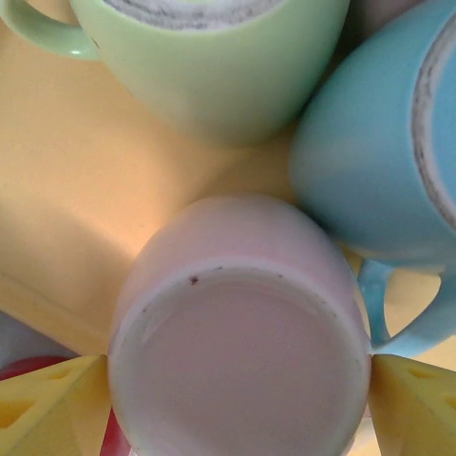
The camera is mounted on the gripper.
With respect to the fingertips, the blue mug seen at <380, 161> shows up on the right side of the frame.
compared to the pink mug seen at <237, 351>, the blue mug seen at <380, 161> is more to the right in this shot.
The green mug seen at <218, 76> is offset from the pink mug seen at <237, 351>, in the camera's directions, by 0.4 cm left, 5.9 cm up and 0.7 cm forward.
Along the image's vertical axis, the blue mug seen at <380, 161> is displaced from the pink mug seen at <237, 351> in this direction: up.
